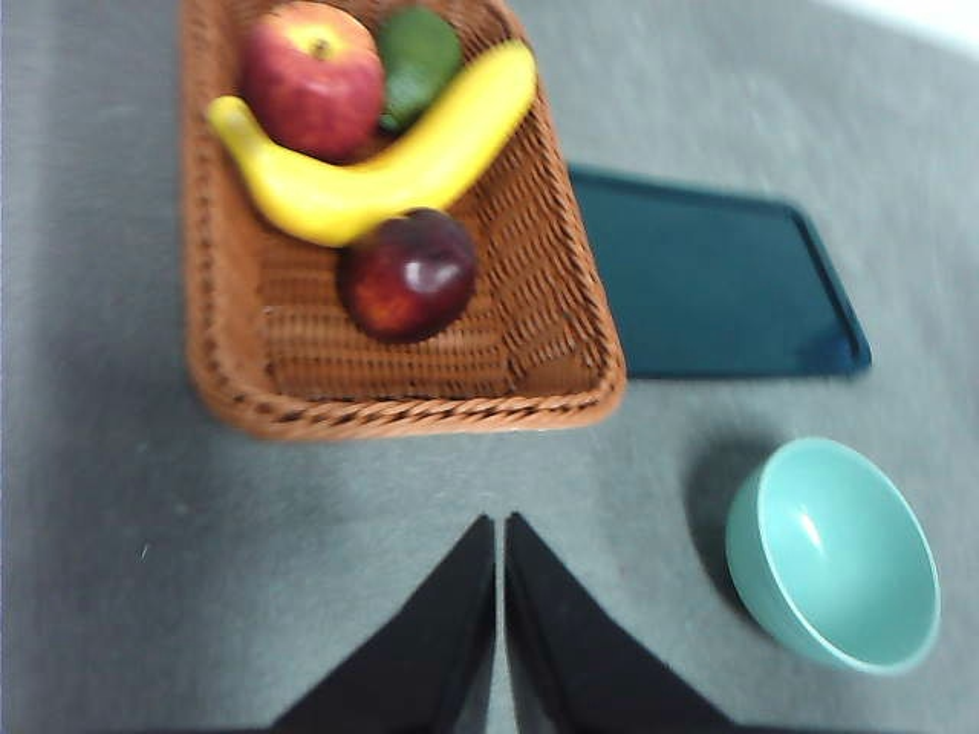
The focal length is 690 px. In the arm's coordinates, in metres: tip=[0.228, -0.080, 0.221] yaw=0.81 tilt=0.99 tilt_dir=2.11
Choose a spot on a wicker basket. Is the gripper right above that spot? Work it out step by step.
Wicker basket: at (237, 367)
Spot straight below the gripper: (318, 700)
Offset right in the image ≈ -0.056 m
Offset up in the image ≈ 0.105 m
Image right, in the arm's axes = (cos(yaw), sin(yaw)) = (cos(0.81), sin(0.81)) = (0.689, 0.724)
Image up, in the arm's axes = (-sin(yaw), cos(yaw)) = (-0.724, 0.689)
Move = offset right × image right + offset up × image up = -0.056 × (0.689, 0.724) + 0.105 × (-0.724, 0.689) = (-0.115, 0.032) m
New position = tip + move = (0.228, -0.080) + (-0.115, 0.032) = (0.113, -0.048) m
Distance to move = √((-0.115)² + 0.032²) = 0.119 m
Lined up (within 0.02 m)? 0.119 ≥ 0.02, so no
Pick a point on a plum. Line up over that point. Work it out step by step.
Plum: at (406, 274)
Spot straight below the gripper: (318, 700)
Offset right in the image ≈ 0.004 m
Offset up in the image ≈ 0.164 m
Image right, in the arm's axes = (cos(yaw), sin(yaw)) = (cos(0.81), sin(0.81)) = (0.689, 0.724)
Image up, in the arm's axes = (-sin(yaw), cos(yaw)) = (-0.724, 0.689)
Move = offset right × image right + offset up × image up = 0.004 × (0.689, 0.724) + 0.164 × (-0.724, 0.689) = (-0.116, 0.116) m
New position = tip + move = (0.228, -0.080) + (-0.116, 0.116) = (0.112, 0.036) m
Distance to move = √((-0.116)² + 0.116²) = 0.164 m
Lined up before moving (within 0.02 m)? 0.164 ≥ 0.02, so no
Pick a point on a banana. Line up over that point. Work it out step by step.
Banana: at (395, 184)
Spot straight below the gripper: (318, 700)
Offset right in the image ≈ -0.004 m
Offset up in the image ≈ 0.226 m
Image right, in the arm's axes = (cos(yaw), sin(yaw)) = (cos(0.81), sin(0.81)) = (0.689, 0.724)
Image up, in the arm's axes = (-sin(yaw), cos(yaw)) = (-0.724, 0.689)
Move = offset right × image right + offset up × image up = -0.004 × (0.689, 0.724) + 0.226 × (-0.724, 0.689) = (-0.166, 0.153) m
New position = tip + move = (0.228, -0.080) + (-0.166, 0.153) = (0.062, 0.073) m
Distance to move = √((-0.166)² + 0.153²) = 0.226 m
Lined up before moving (within 0.02 m)? 0.226 ≥ 0.02, so no
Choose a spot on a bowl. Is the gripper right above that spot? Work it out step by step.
Bowl: at (834, 554)
Spot straight below the gripper: (318, 700)
Offset right in the image ≈ 0.294 m
Offset up in the image ≈ 0.093 m
Image right, in the arm's axes = (cos(yaw), sin(yaw)) = (cos(0.81), sin(0.81)) = (0.689, 0.724)
Image up, in the arm's axes = (-sin(yaw), cos(yaw)) = (-0.724, 0.689)
Move = offset right × image right + offset up × image up = 0.294 × (0.689, 0.724) + 0.093 × (-0.724, 0.689) = (0.135, 0.277) m
New position = tip + move = (0.228, -0.080) + (0.135, 0.277) = (0.363, 0.197) m
Distance to move = √(0.135² + 0.277²) = 0.308 m
Lined up (within 0.02 m)? 0.308 ≥ 0.02, so no
